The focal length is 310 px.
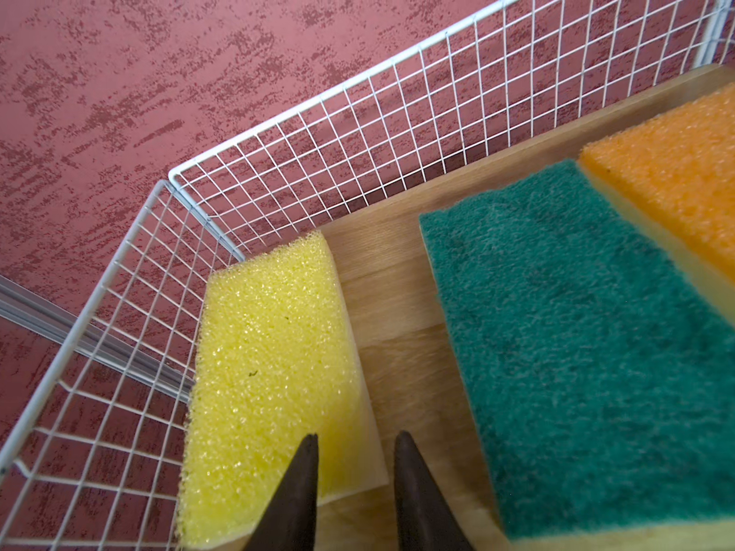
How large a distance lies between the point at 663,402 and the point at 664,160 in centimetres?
8.9

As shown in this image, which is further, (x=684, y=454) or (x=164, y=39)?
(x=164, y=39)

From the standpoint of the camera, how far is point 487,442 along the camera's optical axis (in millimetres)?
88

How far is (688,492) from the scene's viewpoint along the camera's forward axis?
7.0 centimetres

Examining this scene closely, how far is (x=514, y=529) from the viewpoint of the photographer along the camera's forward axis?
3.05 inches

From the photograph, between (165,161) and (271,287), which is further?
(165,161)

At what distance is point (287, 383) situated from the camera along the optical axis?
4.73 inches

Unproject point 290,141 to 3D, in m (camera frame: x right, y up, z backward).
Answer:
(-0.091, 0.145, -0.356)

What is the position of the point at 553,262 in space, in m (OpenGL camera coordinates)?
(0.065, 0.004, -0.111)

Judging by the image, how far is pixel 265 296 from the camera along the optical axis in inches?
5.99

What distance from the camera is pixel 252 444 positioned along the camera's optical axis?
110 millimetres

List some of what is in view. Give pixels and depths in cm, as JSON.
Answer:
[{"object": "cream underside", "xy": [720, 283], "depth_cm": 9.7}, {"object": "pale green underside", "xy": [586, 357], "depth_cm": 9.0}, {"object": "yellow foam sponge", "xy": [272, 372], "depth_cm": 12.5}]

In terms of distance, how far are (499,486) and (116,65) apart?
410 millimetres

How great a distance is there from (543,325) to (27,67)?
45.0 cm

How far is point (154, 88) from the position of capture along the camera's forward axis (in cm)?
29.9

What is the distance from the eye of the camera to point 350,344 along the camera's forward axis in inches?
4.90

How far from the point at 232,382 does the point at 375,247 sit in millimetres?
96
